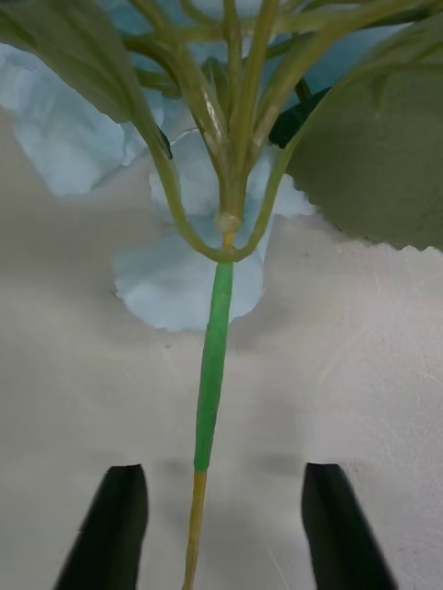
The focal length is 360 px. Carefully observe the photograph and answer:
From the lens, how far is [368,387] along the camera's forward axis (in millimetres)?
105

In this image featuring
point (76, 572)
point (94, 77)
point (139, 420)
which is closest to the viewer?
point (76, 572)

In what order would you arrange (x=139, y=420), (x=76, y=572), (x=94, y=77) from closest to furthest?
(x=76, y=572) → (x=94, y=77) → (x=139, y=420)

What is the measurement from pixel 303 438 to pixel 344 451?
0.042 feet

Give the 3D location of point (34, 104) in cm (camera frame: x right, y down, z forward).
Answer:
(-5.6, -5.9, 11.0)

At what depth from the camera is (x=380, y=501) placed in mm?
108

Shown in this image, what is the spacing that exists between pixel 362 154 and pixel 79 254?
0.087 metres

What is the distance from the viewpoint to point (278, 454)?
0.111 metres

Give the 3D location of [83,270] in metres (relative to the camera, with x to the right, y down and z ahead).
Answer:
(-0.042, -0.008, 0.114)

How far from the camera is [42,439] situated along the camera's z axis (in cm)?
12.2

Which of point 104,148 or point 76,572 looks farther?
point 104,148

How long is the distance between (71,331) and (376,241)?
0.096 metres

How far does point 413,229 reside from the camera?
98 mm

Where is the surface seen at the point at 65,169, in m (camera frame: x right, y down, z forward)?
(-0.045, -0.038, 0.108)

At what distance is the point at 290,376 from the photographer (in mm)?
108

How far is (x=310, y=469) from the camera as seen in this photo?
0.321 ft

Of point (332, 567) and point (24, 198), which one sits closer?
point (332, 567)

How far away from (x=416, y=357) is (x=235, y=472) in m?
0.065

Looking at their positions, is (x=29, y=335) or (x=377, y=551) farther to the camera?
(x=29, y=335)

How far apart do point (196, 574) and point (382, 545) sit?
6.0 cm

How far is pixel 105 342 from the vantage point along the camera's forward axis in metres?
0.115

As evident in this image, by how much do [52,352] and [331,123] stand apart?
4.25 inches

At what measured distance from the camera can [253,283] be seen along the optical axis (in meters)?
0.096
